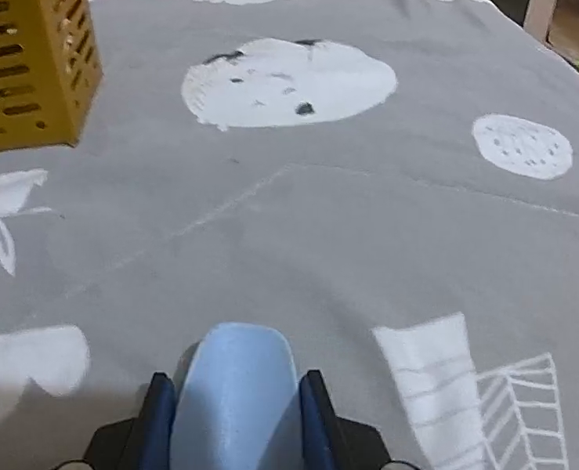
Prompt: Need the farther of the surface at <522, 350> and the surface at <47, 143> from the camera. Tell me briefly.
Response: It's the surface at <47, 143>.

Prompt: So how far away from us is the surface at <149, 465> in this picture? I need it in cm. Tell me briefly.
Response: I'd say 8.1 cm.

Prompt: As seen in the photo, which lies farther from the camera: the surface at <229, 150> or the surface at <246, 262>? Tell me briefly.
Response: It's the surface at <229, 150>.

Prompt: Depth to the surface at <456, 257>, please. I need it in cm. Tell me briefly.
Response: 16.9 cm, roughly.

Prompt: How far from the camera would you say the surface at <108, 450> is? I need it in cm. Tell me briefly.
Response: 8.1 cm, roughly.

